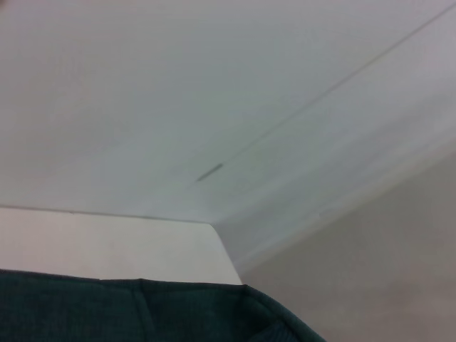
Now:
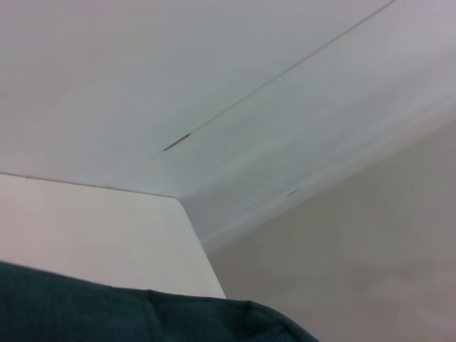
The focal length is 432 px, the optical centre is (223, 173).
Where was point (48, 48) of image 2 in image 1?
[93, 100]
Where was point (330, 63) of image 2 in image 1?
[356, 89]
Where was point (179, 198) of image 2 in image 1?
[212, 223]
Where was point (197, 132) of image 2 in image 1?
[229, 162]
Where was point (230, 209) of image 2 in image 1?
[263, 231]
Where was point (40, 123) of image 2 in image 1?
[84, 164]
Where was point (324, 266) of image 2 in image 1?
[361, 285]
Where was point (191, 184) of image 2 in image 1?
[224, 209]
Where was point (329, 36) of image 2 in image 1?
[354, 66]
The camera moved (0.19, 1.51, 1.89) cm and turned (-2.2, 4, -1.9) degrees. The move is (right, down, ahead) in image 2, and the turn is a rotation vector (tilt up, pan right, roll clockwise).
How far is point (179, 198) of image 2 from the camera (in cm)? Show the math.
Same point in image 1: (212, 223)
Lens distortion: small
Corrected for the turn = (212, 223) rotated by (2.2, -4, 1.9) degrees = (180, 206)
Disparity in y = 206 - 198 = 8 px, too small to triangulate
Depth by eye ~ 81.9 cm
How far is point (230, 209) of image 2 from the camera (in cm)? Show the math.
Same point in image 1: (263, 231)
Lens distortion: small
Corrected for the turn = (263, 231) rotated by (2.2, -4, 1.9) degrees = (231, 215)
Disparity in y = 215 - 209 = 6 px, too small to triangulate
Depth by eye ~ 112.0 cm
